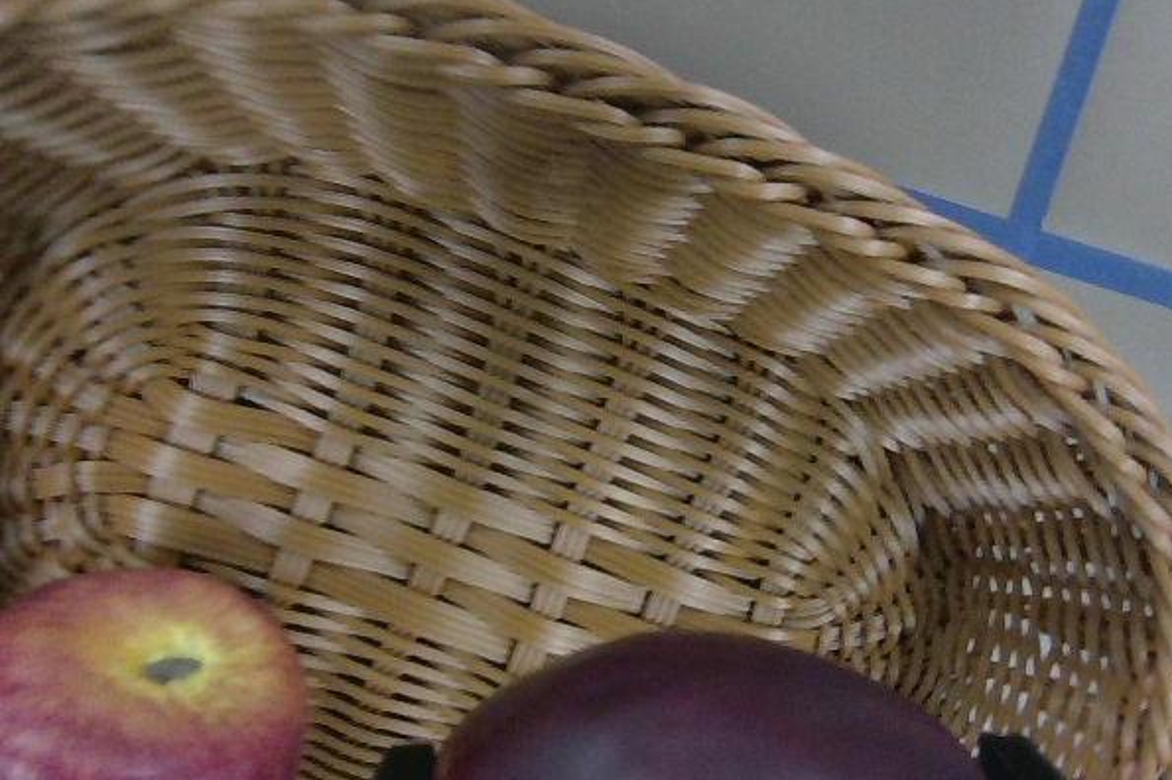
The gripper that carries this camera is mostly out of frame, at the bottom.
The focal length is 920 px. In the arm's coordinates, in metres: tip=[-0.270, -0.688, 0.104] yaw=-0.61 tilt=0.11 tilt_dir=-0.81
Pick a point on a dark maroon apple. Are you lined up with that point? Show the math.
Dark maroon apple: at (672, 767)
Where the gripper would land: (701, 763)
Gap right in the picture ≈ -0.009 m
Gap up in the picture ≈ 0.011 m
Picture right, in the arm's axes = (cos(yaw), sin(yaw)) = (cos(-0.61), sin(-0.61)) = (0.820, -0.573)
Picture up, in the arm's axes = (-sin(yaw), cos(yaw)) = (0.573, 0.820)
Move = gap right × picture right + gap up × picture up = -0.009 × (0.820, -0.573) + 0.011 × (0.573, 0.820) = (-0.001, 0.014) m
New position = tip + move = (-0.270, -0.688) + (-0.001, 0.014) = (-0.271, -0.674) m
Length of the move = √((-0.001)² + 0.014²) = 0.014 m
Lined up (within 0.02 m)? 0.014 < 0.02, so yes
